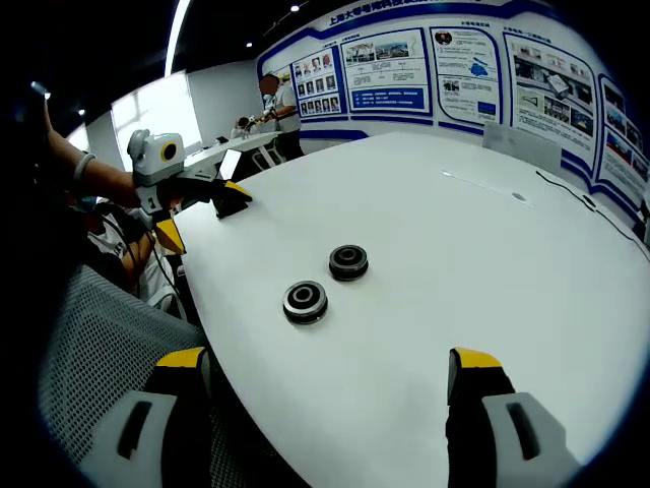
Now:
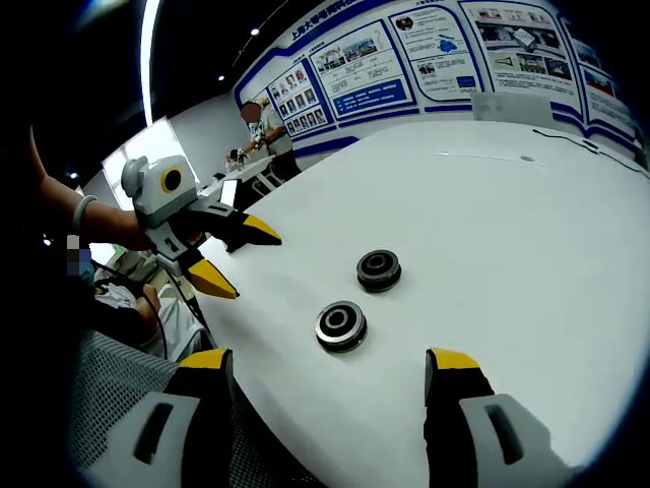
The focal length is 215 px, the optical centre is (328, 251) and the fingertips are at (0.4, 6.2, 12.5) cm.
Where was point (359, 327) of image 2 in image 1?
[320, 305]
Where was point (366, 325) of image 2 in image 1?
[326, 305]
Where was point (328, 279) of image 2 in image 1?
[301, 260]
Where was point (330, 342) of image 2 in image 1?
[293, 312]
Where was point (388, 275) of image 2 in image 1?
[355, 267]
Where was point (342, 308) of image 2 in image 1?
[309, 287]
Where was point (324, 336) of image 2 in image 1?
[289, 306]
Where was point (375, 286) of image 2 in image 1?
[341, 274]
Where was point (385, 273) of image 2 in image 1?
[353, 266]
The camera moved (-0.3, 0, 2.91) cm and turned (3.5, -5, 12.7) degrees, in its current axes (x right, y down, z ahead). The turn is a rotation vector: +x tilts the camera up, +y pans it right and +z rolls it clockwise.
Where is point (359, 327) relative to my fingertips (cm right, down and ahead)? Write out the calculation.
In image 1: (320, 305)
Lens distortion: too large to triangulate
Depth by eye ~ 15.8 cm
Right of the camera ~ 2.4 cm
Down from the camera ~ 5.9 cm
Offset = (right, down, depth) - fingertips = (2.4, 5.9, 15.8) - (0.4, 6.2, 12.5) = (2.0, -0.3, 3.3) cm
If I closed now, would that point be between the fingertips? no
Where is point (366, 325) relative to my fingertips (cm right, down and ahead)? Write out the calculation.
In image 1: (326, 305)
Lens distortion: small
Corrected for the turn = (326, 305) rotated by (-3.5, 5, -12.7) degrees = (358, 316)
Parallax in y = 316 - 325 = -9 px, too small to triangulate
Depth by eye ~ 16.9 cm
Right of the camera ~ 3.1 cm
Down from the camera ~ 6.2 cm
Offset = (right, down, depth) - fingertips = (3.1, 6.2, 16.9) - (0.4, 6.2, 12.5) = (2.7, 0.0, 4.4) cm
If I closed now, would that point be between the fingertips? no
